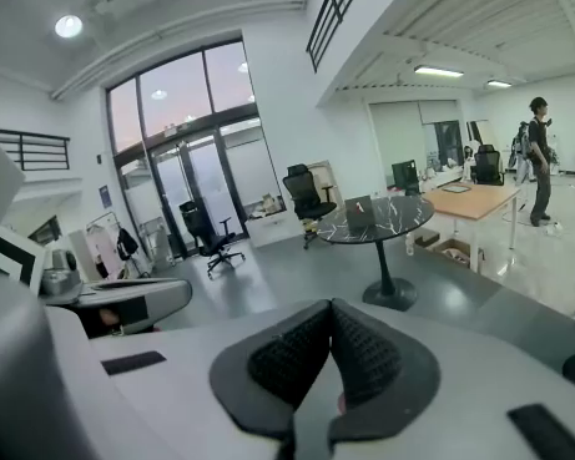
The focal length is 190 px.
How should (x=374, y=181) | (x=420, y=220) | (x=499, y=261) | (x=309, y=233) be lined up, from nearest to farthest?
(x=420, y=220)
(x=499, y=261)
(x=309, y=233)
(x=374, y=181)

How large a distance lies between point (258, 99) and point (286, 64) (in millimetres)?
1013

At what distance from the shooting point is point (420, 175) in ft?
13.64

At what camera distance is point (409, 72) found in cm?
257.9

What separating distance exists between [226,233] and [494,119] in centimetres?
822.0

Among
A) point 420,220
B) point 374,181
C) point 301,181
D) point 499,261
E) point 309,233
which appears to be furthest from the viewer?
point 374,181

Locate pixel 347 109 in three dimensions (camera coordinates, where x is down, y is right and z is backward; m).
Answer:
(-2.734, 1.254, -3.561)

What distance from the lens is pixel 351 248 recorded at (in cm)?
247.7

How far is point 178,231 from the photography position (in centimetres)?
429.8

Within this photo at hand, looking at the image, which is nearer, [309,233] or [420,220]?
[420,220]

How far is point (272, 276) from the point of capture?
2512 millimetres

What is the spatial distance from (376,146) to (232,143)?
129.65 inches

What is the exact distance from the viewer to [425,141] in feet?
13.51

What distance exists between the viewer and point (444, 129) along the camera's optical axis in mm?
4039

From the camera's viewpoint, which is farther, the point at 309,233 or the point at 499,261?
the point at 309,233

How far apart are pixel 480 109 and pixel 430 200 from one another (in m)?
6.23

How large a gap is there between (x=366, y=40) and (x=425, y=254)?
2.50m

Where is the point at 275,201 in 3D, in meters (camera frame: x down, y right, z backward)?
(-0.577, -0.262, -3.847)

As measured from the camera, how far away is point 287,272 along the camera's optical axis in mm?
2471

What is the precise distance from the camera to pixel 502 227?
1.68 metres

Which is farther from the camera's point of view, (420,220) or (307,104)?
(307,104)

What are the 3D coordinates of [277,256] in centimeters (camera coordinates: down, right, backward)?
(42.0, -16.4, -306.8)

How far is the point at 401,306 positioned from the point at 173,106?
5294 millimetres
